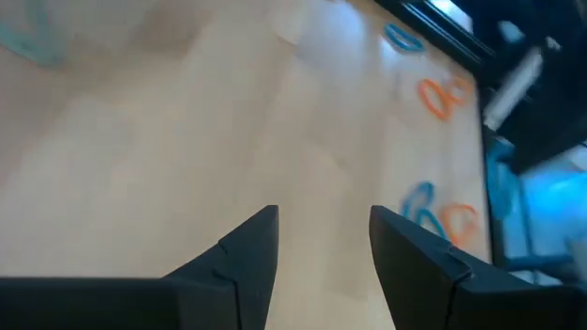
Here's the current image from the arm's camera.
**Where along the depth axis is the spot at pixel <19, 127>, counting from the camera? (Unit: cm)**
20.1

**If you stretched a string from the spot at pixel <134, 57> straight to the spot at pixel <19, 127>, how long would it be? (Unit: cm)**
9.9

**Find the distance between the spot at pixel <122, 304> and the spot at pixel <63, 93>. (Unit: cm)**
24.6

